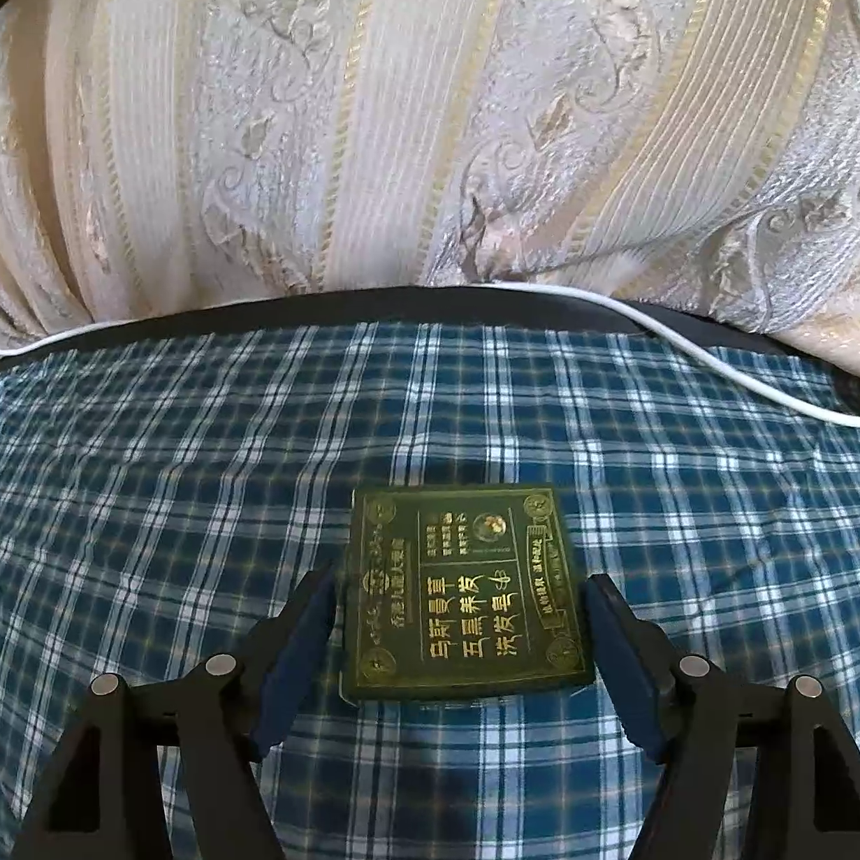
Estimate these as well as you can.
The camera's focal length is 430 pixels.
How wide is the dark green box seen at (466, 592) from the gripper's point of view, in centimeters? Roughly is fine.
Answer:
It's about 7 centimeters across.
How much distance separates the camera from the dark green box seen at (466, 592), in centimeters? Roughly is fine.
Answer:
Around 11 centimeters.
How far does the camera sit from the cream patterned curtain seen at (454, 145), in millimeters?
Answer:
Around 189 millimeters.
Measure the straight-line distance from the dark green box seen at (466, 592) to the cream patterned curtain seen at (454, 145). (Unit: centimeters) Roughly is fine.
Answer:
Roughly 22 centimeters.
